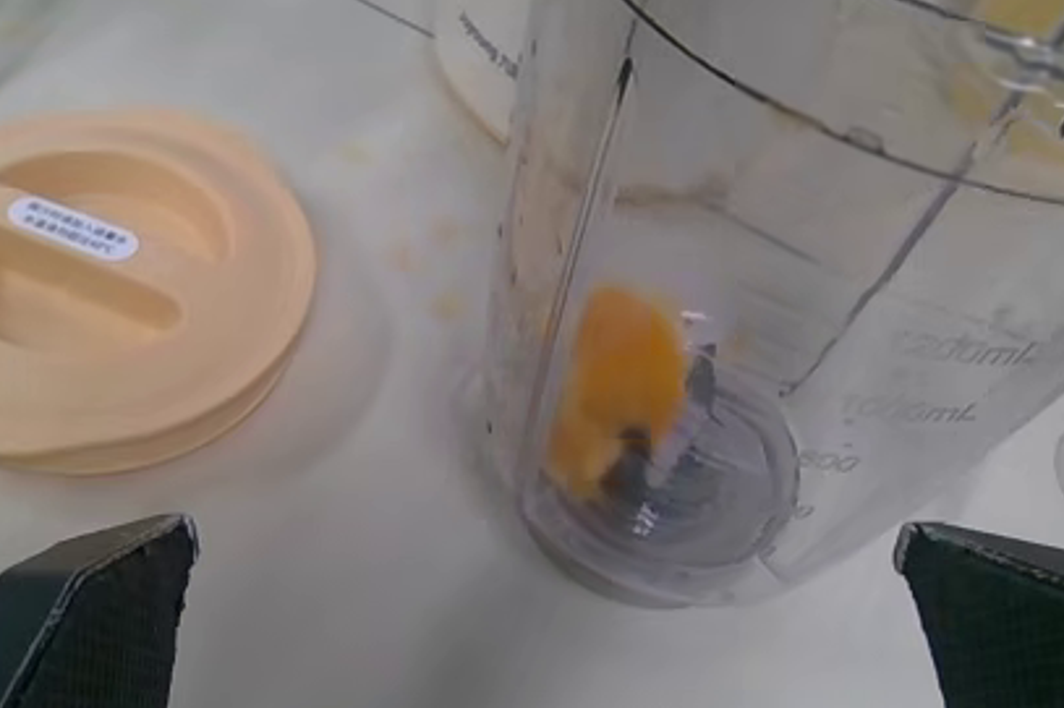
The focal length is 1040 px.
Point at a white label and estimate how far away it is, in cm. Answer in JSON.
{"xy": [77, 231], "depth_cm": 28.6}
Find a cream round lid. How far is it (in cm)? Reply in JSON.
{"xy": [82, 286], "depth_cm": 28.6}
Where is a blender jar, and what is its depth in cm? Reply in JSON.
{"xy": [931, 116], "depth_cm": 12.5}
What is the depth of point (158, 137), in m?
0.324
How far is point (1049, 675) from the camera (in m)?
0.077
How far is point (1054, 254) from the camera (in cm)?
13.6
